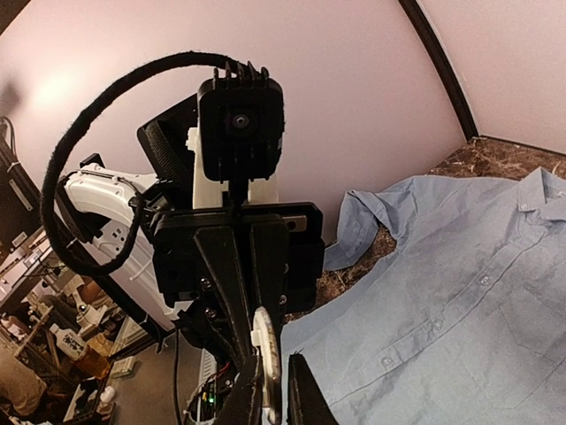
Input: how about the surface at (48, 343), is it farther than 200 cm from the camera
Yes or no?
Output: yes
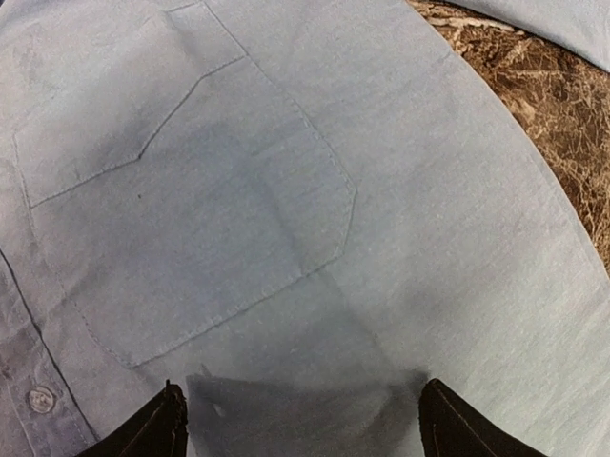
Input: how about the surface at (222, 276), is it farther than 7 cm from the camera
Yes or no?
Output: yes
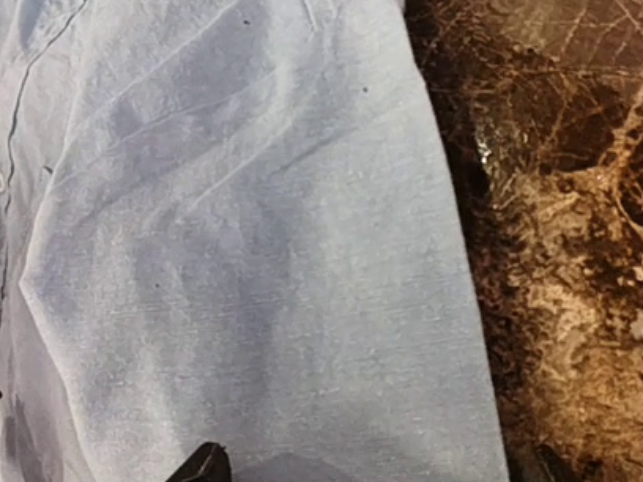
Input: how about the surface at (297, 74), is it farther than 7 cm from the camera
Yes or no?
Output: yes
